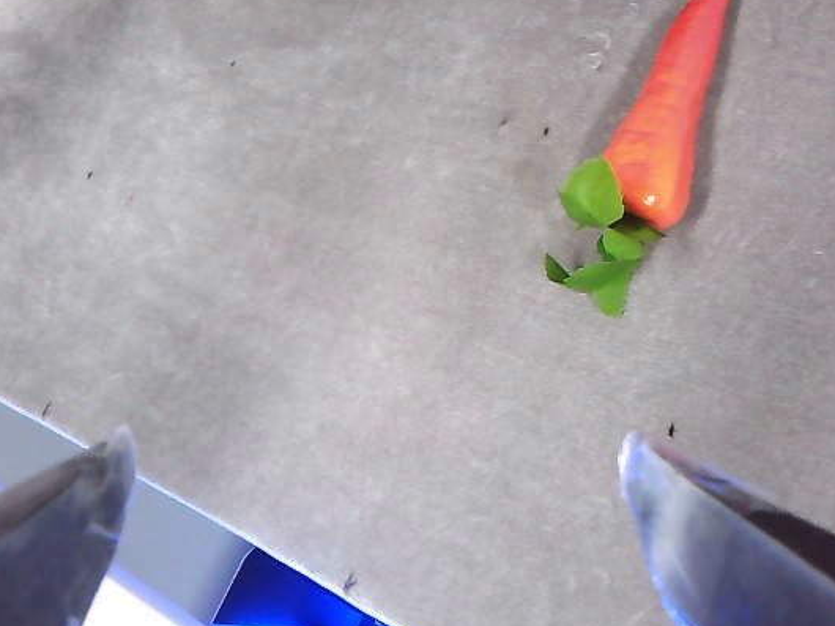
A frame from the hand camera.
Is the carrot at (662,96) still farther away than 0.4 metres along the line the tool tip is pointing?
Nope
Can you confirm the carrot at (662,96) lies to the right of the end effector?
Yep
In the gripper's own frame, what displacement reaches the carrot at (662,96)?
0.129 metres right, 0.048 metres up and 0.228 metres forward
